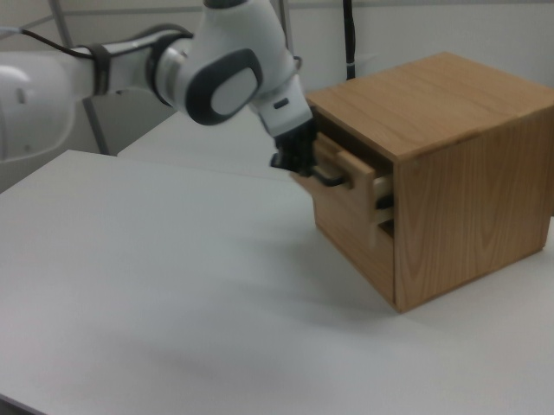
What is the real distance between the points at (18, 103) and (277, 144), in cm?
41.1
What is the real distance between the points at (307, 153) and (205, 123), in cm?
26.9
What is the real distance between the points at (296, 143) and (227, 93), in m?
0.21
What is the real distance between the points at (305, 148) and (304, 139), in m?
0.02
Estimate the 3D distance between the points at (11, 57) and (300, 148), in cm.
45.0
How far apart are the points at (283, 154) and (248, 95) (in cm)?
17.3
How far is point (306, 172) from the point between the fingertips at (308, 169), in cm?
2.1
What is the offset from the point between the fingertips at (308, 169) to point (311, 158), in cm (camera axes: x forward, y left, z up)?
-1.3, -0.4, 1.7
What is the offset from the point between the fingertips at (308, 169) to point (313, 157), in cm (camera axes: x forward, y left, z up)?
-1.6, -0.8, 1.8
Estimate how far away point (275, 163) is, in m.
0.83
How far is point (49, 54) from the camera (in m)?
0.57
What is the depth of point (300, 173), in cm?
90.1
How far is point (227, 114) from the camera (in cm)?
67.0
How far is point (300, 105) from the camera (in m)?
0.71
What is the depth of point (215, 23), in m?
0.63
